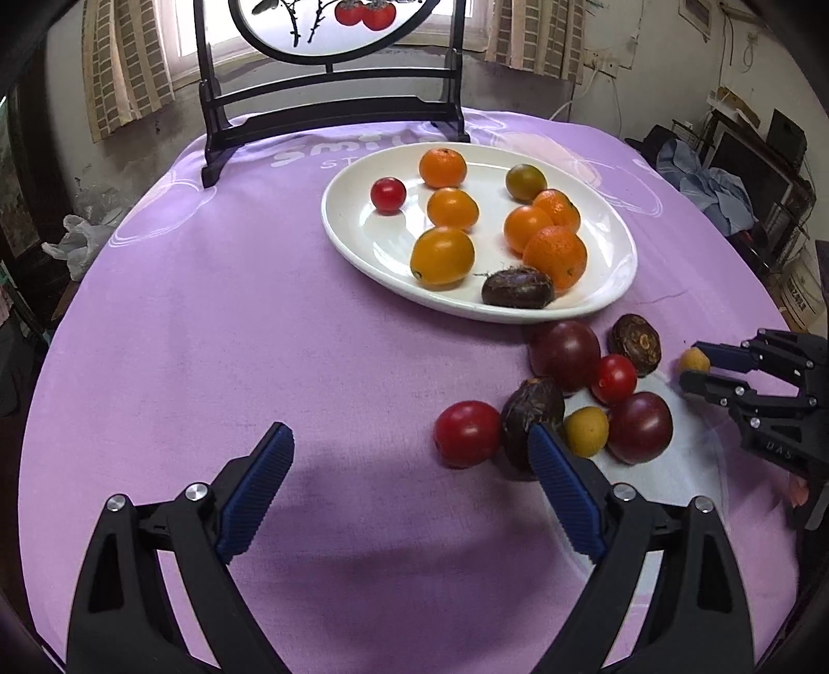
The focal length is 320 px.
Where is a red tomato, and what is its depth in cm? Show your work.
Location: (467, 433)
Edges: (432, 434), (500, 434)
Span in the image = 500 − 432 = 68 px
Real span ≈ 2.9 cm
Depth = focal length × real span ÷ span in the image = 320 × 2.9 ÷ 68 = 13.6 cm
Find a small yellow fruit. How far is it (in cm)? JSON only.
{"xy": [586, 431], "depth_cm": 13.4}
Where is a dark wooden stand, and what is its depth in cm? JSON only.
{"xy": [332, 104], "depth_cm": 34.4}
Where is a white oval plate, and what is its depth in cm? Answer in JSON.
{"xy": [363, 244], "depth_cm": 22.3}
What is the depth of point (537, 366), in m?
0.158
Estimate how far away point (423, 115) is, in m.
0.371
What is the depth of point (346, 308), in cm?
19.5
